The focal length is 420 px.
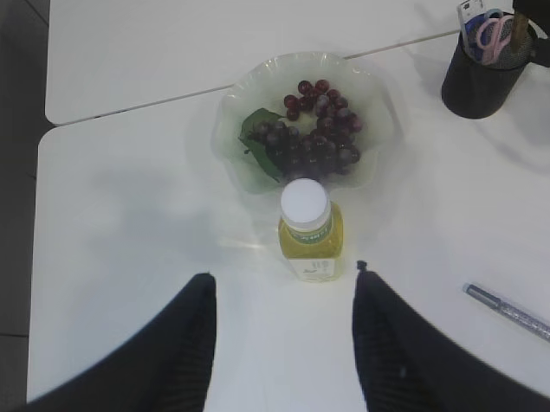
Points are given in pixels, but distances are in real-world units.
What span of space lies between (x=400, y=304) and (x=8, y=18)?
1.40m

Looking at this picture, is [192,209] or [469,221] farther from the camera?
[192,209]

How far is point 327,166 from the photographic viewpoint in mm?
509

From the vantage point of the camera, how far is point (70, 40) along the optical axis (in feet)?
2.38

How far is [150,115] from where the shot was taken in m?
0.64

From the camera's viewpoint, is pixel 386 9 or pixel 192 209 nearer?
pixel 192 209

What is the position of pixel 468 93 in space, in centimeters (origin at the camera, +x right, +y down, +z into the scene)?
(23.5, -13.7, 51.8)

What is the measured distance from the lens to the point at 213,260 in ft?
1.79

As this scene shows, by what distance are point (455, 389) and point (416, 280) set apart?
17.86 inches

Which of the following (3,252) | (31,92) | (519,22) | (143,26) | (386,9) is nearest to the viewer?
(519,22)

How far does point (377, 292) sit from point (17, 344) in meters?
1.12

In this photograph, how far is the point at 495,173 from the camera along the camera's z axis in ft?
1.73

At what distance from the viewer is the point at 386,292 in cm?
10.5

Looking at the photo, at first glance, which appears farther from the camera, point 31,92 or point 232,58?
point 31,92

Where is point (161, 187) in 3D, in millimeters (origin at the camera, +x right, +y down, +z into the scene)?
(-158, -26, 595)

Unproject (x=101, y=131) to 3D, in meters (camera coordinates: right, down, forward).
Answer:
(-0.261, -0.112, 0.645)

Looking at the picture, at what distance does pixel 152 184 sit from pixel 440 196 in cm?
38.2

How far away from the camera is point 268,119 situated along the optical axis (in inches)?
21.08

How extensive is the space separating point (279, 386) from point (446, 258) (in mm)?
240

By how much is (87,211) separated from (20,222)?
623 mm

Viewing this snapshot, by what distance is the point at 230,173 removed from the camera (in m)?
0.58

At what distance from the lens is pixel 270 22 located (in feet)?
2.20

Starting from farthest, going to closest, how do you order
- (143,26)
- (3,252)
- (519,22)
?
1. (3,252)
2. (143,26)
3. (519,22)
